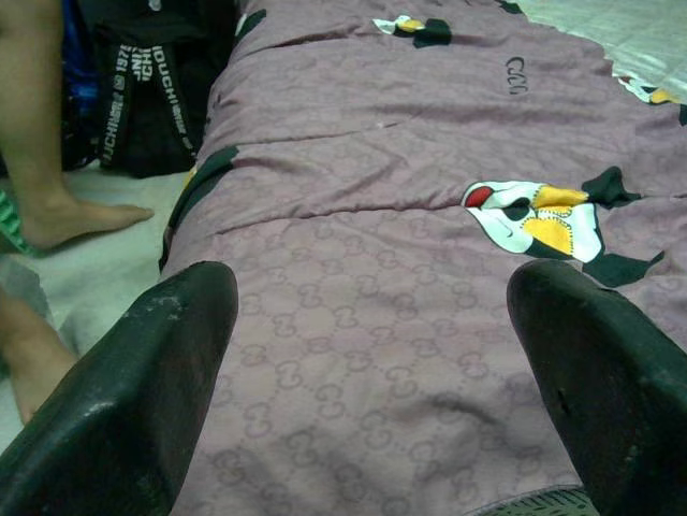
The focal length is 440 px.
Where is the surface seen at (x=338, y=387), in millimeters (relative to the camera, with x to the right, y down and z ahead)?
(-3, 63, 207)

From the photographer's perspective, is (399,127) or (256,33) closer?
(399,127)

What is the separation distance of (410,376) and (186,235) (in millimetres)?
217

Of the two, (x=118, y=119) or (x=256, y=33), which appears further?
(x=118, y=119)

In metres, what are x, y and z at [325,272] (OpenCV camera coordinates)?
(-0.012, 0.010, 0.266)

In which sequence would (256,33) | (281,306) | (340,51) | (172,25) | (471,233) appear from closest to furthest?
(281,306) < (471,233) < (340,51) < (256,33) < (172,25)

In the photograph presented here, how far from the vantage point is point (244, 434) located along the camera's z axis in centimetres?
19.9

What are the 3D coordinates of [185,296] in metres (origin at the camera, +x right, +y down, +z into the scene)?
(-0.028, 0.007, 0.076)

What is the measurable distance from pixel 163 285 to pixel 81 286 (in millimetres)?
895

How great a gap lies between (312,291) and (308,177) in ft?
0.42

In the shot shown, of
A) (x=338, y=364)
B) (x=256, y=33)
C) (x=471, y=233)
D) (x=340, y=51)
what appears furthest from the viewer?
(x=256, y=33)

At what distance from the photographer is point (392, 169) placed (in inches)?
14.02

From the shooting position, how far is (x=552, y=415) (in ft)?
0.28

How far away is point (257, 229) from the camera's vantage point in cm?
30.8

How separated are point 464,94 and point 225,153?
0.27m

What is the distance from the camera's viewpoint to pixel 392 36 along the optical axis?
0.64m

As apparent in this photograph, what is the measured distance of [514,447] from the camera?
19.8cm

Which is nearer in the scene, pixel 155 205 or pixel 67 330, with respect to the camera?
pixel 67 330

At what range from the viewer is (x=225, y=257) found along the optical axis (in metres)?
0.29

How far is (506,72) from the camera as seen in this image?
1.761ft

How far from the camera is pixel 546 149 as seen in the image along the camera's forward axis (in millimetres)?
395

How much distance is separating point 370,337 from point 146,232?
84.5 cm

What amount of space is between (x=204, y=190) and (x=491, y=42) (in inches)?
19.15
